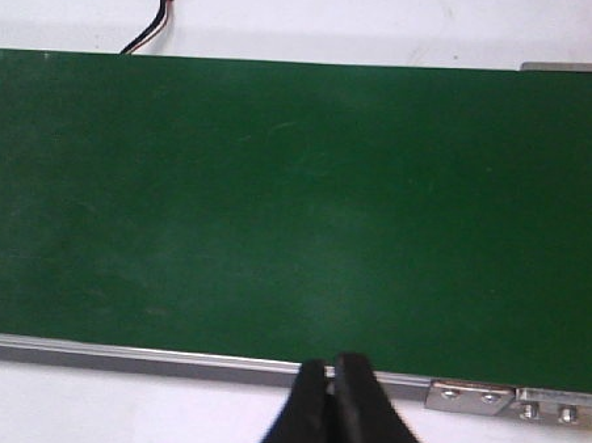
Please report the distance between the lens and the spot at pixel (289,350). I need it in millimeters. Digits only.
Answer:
269
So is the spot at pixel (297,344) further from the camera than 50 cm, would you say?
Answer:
No
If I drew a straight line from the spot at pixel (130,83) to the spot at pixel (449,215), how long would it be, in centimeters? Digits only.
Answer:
17
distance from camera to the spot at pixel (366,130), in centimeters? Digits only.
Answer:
30
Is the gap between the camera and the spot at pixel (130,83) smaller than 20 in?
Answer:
Yes
